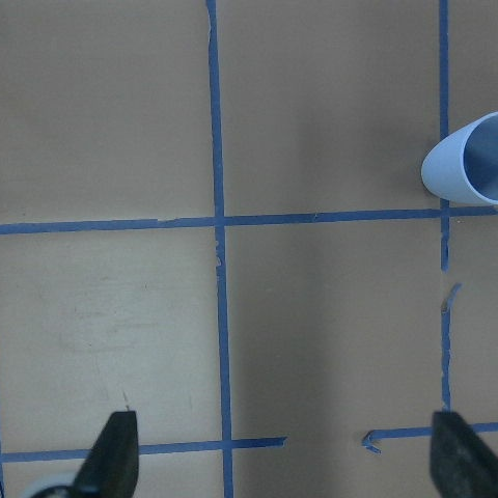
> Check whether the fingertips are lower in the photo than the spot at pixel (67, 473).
no
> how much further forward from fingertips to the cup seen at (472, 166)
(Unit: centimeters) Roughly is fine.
around 36 centimeters
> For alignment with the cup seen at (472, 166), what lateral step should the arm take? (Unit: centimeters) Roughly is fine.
right by 23 centimeters
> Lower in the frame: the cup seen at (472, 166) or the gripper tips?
the gripper tips
